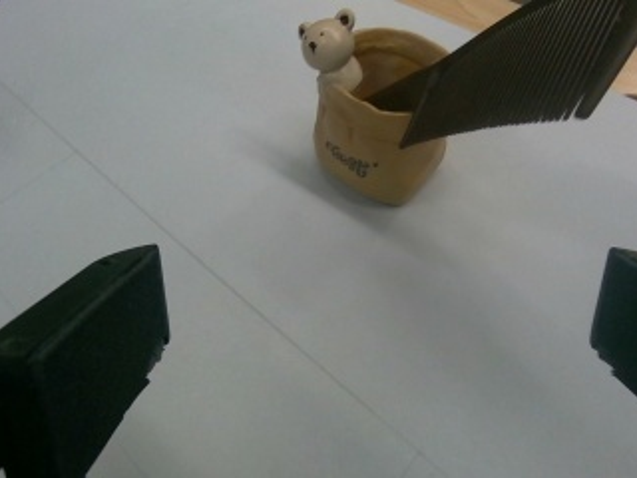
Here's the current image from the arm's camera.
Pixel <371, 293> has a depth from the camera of 246 millimeters.
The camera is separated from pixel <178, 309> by 250 millimeters.
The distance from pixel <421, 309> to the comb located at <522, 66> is 143 millimeters.
